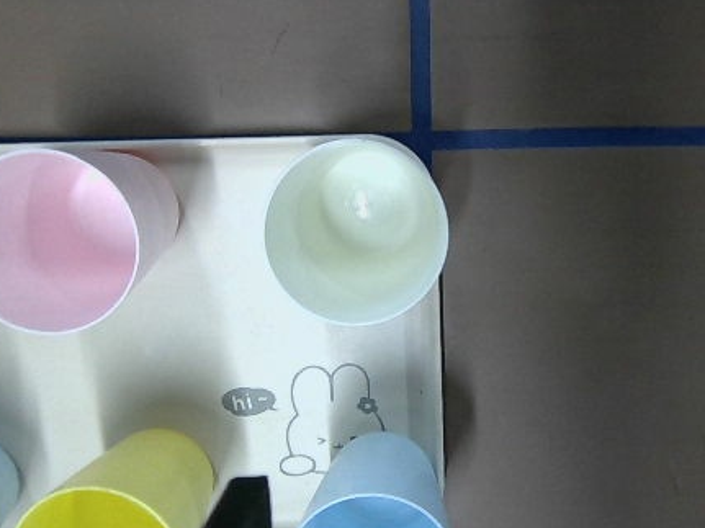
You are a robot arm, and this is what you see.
Query: For a grab at the centre of this view, which way should the robot correct to get the cup @ <56, 231>, left or right?
Result: left
Query: Facing the lens head-on, would the cup @ <56, 231> be off to your left or right?
Result: right
